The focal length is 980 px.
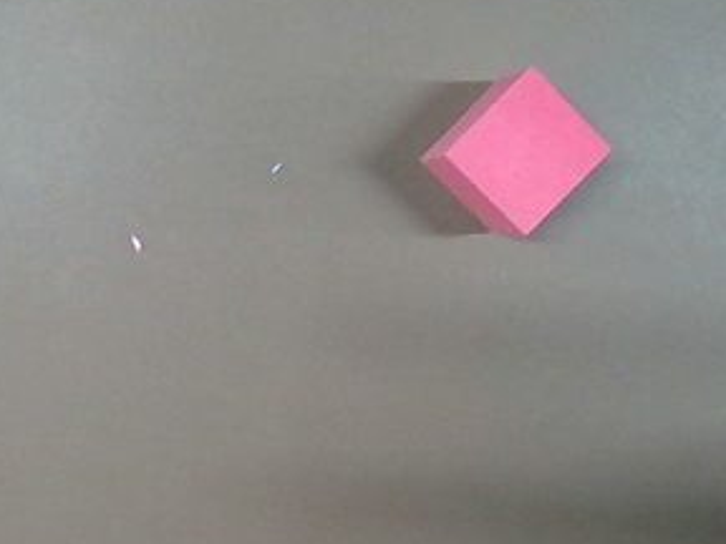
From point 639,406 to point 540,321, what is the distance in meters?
0.080

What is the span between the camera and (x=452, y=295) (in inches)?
23.07

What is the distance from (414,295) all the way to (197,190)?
0.455ft

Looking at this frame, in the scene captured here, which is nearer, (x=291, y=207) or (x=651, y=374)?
(x=291, y=207)

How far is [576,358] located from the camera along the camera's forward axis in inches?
23.63

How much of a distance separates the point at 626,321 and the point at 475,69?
16.9cm

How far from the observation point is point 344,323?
1.896 ft

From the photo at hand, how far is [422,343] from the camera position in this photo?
586mm

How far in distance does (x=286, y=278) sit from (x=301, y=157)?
6.8 centimetres

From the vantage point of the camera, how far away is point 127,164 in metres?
0.552

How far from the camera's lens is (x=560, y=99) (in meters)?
0.528

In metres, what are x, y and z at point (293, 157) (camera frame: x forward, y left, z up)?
(0.566, 0.040, 0.064)

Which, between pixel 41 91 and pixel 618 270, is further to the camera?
pixel 618 270

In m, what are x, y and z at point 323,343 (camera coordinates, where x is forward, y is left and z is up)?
(0.577, 0.023, -0.042)

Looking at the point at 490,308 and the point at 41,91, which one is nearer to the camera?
the point at 41,91

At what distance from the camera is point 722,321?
0.611 m

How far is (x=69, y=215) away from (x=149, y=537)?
0.653 ft

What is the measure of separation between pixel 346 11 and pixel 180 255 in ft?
0.528

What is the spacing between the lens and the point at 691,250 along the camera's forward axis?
605 millimetres

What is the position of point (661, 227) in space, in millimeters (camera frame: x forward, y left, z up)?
(601, -167, 22)

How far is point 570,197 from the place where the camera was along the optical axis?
592 millimetres
